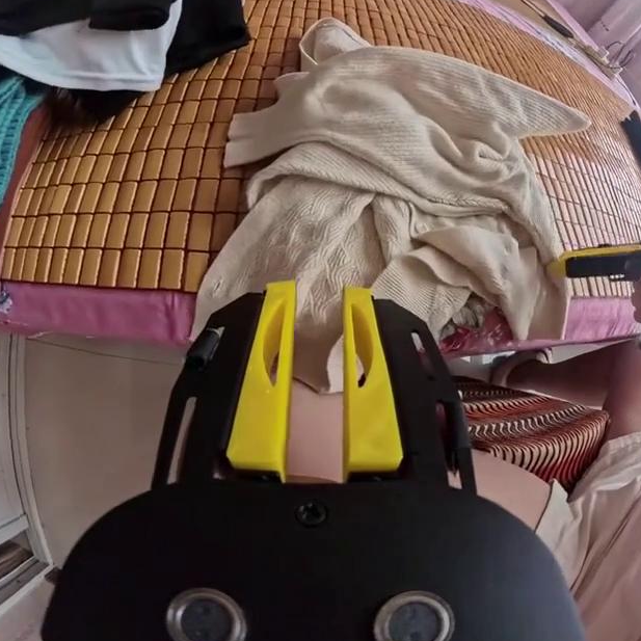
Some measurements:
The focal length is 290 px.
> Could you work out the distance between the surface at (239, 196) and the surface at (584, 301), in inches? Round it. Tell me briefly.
Close to 21 inches.
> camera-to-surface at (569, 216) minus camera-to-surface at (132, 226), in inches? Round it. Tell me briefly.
3 inches, approximately.
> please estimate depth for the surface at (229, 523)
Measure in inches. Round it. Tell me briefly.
I'd estimate 2 inches.
